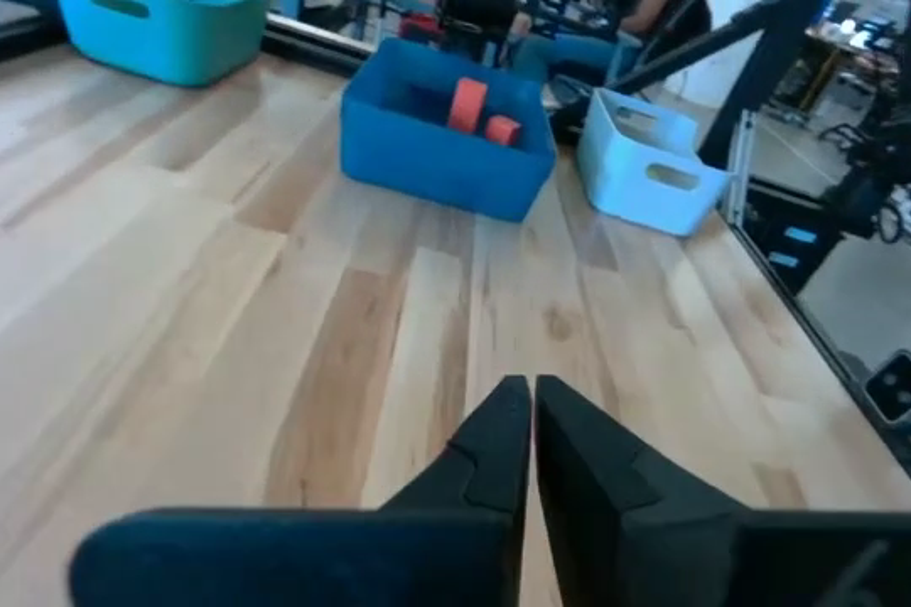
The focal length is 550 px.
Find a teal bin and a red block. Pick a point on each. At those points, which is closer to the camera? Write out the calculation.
Teal bin: pixel (176, 41), depth ≈ 47.8 cm
Red block: pixel (469, 100), depth ≈ 58.2 cm
Comparison: 47.8 < 58.2
Closer: teal bin
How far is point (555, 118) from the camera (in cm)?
71.5
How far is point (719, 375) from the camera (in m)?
0.40
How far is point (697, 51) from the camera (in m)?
0.66
